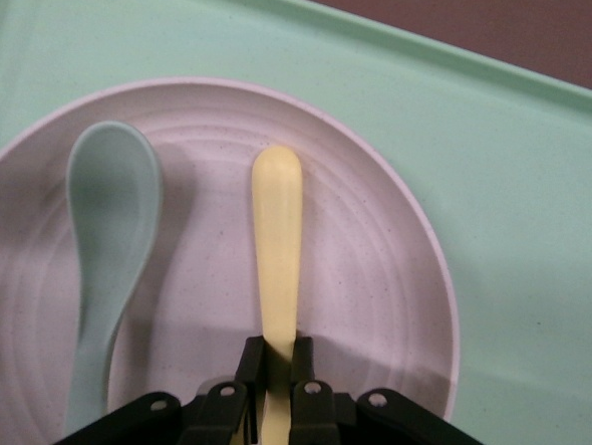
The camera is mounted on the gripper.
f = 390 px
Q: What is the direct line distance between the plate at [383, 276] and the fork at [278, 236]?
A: ~1.9 in.
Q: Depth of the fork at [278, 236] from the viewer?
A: ~5.9 in.
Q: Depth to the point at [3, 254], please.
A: ~6.0 in.
